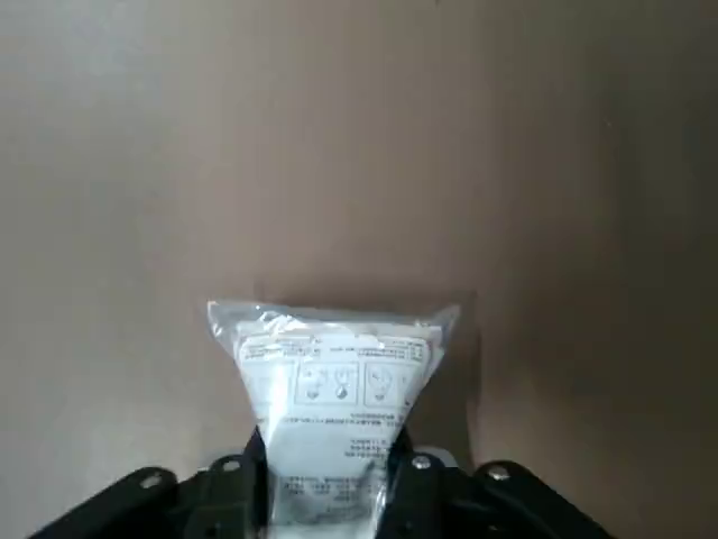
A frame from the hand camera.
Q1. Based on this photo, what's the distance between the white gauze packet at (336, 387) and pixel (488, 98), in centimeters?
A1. 12.2cm

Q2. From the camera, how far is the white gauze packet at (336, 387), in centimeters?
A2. 12.2cm

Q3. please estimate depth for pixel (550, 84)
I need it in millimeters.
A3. 165mm

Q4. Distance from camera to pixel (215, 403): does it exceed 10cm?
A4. Yes

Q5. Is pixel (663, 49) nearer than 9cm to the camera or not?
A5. No

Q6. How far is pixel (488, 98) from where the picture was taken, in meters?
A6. 0.165m

